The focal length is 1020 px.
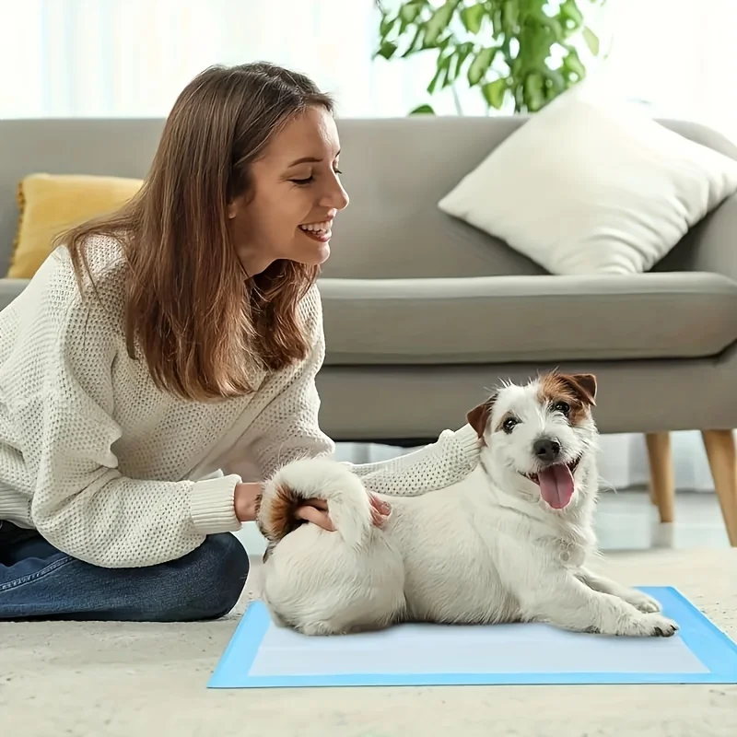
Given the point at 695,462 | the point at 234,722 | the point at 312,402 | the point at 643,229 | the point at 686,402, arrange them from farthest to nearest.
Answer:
the point at 695,462 → the point at 643,229 → the point at 686,402 → the point at 312,402 → the point at 234,722

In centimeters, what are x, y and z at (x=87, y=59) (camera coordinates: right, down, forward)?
(-91, -100, 330)

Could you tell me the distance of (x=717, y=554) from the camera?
1.72 meters

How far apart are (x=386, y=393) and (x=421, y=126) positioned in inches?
39.4

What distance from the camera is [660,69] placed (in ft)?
10.4

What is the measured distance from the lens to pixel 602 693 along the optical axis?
100 cm

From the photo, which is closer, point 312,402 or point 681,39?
point 312,402

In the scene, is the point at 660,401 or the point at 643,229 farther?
the point at 643,229

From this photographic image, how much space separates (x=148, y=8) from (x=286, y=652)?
2.68 m

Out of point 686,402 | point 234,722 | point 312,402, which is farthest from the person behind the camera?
point 686,402

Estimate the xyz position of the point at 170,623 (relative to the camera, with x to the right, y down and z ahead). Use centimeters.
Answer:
(-27, 34, 138)

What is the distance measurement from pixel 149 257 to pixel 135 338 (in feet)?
0.34

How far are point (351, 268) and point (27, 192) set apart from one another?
0.79 m

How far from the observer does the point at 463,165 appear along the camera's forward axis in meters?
2.58

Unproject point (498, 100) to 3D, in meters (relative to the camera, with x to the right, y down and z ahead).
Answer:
(0.39, -0.80, 3.05)

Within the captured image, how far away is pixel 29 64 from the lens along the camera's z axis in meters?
3.31

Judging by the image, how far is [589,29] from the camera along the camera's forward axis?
3.06m

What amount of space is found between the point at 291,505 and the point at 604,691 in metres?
0.39

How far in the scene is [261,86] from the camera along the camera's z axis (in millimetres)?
1284

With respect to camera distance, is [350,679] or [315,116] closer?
[350,679]

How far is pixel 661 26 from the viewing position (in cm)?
314

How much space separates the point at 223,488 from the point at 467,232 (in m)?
1.39

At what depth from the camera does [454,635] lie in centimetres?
117
